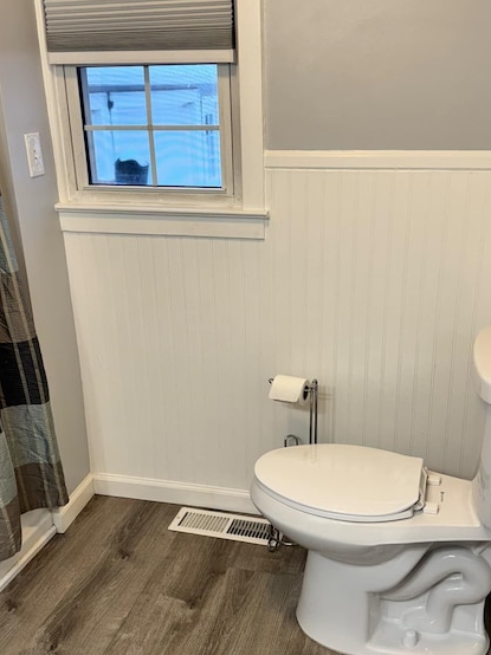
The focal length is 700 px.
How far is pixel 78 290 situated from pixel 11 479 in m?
0.66

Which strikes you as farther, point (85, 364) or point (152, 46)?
point (85, 364)

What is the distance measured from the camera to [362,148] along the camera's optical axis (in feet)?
6.43

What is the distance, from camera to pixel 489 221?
75.5 inches

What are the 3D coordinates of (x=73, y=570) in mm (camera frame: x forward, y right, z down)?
(2196, -534, 758)

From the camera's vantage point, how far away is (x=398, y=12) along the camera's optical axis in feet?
6.01

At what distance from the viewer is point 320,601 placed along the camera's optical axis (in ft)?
6.14

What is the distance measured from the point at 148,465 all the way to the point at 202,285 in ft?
2.36

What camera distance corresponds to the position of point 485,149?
187 centimetres

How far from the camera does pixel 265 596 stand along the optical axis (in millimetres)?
2054

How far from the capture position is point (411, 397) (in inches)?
83.9

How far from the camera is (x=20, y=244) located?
2083 mm

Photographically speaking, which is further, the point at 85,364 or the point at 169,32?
the point at 85,364

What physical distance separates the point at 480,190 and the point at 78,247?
4.11ft

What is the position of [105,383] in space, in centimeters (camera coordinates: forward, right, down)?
(245, -48, 20)

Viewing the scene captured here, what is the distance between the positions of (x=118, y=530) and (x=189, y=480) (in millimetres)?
290

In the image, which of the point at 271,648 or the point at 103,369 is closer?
the point at 271,648

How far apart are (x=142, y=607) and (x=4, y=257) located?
1070 mm

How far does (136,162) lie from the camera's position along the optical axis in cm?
224

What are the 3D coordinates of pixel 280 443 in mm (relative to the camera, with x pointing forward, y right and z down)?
(2311, 117, 384)

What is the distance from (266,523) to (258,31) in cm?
155
